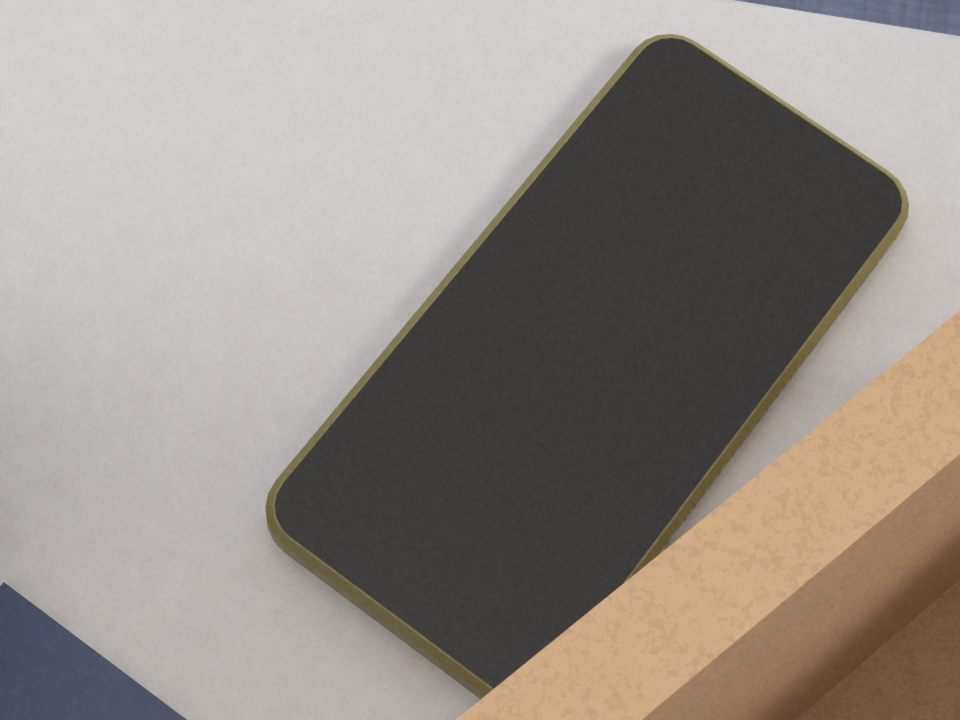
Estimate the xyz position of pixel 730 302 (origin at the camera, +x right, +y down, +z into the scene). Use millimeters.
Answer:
(55, -13, 512)

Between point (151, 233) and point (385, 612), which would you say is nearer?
point (385, 612)

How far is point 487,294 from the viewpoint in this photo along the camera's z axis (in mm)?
510

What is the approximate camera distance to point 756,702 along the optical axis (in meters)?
0.365

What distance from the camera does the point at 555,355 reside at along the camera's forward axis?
506 mm

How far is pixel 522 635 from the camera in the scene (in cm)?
48.2

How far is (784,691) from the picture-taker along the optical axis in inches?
15.38

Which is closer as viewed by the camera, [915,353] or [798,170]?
[915,353]

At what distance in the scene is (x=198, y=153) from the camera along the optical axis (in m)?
0.528

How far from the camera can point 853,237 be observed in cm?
52.0

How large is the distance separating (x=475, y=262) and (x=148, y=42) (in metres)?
0.094

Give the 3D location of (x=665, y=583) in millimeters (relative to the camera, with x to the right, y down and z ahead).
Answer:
(21, 26, 268)

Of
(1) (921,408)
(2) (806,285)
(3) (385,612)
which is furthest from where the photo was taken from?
(2) (806,285)

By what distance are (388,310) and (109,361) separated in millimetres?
62

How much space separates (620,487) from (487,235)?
6.4 cm

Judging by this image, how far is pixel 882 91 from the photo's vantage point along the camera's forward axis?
21.37 inches

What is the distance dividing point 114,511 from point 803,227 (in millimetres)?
163
